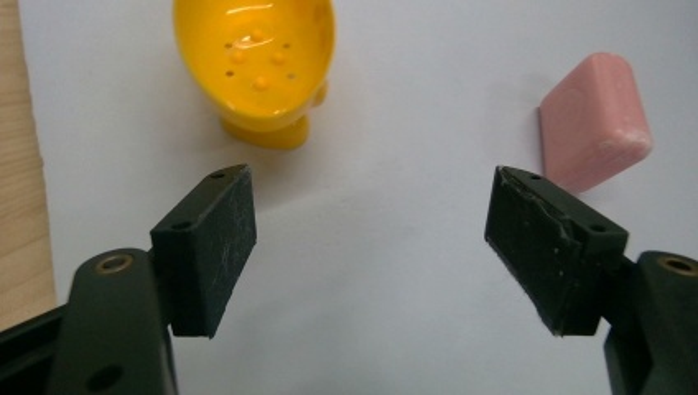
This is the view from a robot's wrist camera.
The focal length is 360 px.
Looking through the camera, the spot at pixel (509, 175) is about 10.1 cm away.
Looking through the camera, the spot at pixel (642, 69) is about 31.4 cm away.
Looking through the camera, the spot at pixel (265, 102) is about 18.0 cm away.
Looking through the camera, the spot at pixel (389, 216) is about 19.3 cm away.
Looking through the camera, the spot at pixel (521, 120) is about 25.2 cm away.
